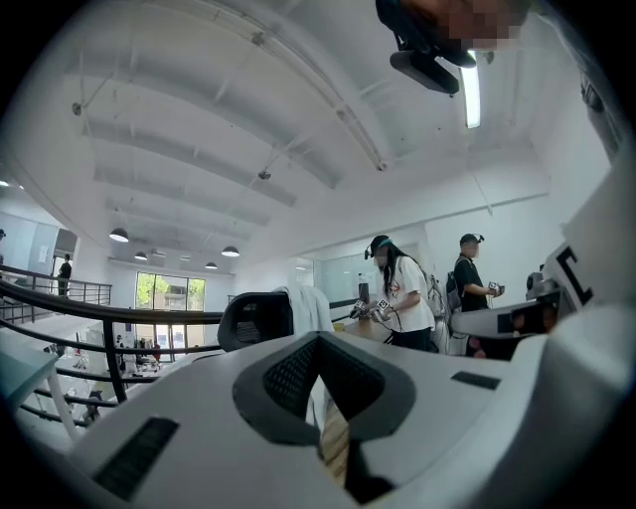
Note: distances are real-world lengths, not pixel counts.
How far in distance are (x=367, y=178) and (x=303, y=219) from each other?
2.113m

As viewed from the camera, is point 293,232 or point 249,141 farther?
point 293,232

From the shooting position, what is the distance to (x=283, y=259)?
5.084m

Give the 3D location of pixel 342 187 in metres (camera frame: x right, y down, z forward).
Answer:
(0.640, -1.661, 3.508)

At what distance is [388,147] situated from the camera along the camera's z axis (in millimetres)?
2364

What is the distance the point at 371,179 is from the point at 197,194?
466.7cm

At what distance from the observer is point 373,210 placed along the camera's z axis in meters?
2.937

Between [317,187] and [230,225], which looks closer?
[317,187]

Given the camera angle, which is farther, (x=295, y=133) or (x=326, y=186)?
(x=326, y=186)

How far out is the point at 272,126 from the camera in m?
2.115

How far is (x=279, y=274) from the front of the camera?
16.995ft

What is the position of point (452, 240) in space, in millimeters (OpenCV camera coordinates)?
(2280, -243, 2011)

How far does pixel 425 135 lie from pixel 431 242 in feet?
6.474

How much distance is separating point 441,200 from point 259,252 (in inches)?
232.10

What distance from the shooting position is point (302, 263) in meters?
6.130

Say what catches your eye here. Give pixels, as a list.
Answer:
- black office chair (255, 319)
- white clothing (306, 310)

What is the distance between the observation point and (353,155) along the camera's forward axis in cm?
280.1

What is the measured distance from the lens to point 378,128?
6.535ft
